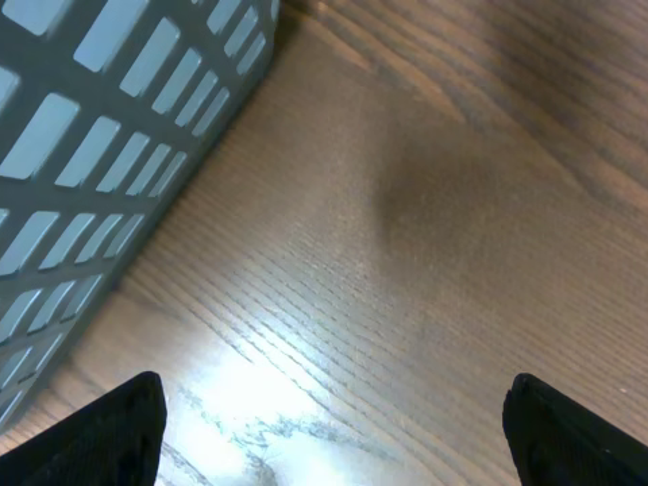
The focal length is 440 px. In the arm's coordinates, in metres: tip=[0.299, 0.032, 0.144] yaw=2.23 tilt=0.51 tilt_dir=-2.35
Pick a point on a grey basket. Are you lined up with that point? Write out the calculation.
Grey basket: at (72, 96)
Where the gripper would land: (347, 315)
Error right in the picture ≈ -0.073 m
Error up in the picture ≈ 0.074 m
Picture right, in the arm's axes = (cos(yaw), sin(yaw)) = (cos(2.23), sin(2.23)) = (-0.612, 0.790)
Picture up, in the arm's axes = (-sin(yaw), cos(yaw)) = (-0.790, -0.612)
Move = error right × picture right + error up × picture up = -0.073 × (-0.612, 0.790) + 0.074 × (-0.790, -0.612) = (-0.014, -0.103) m
Target = tip + move = (0.299, 0.032) + (-0.014, -0.103) = (0.285, -0.071) m
Distance to move = √((-0.014)² + (-0.103)²) = 0.104 m
Lined up (within 0.02 m)? 0.104 ≥ 0.02, so no
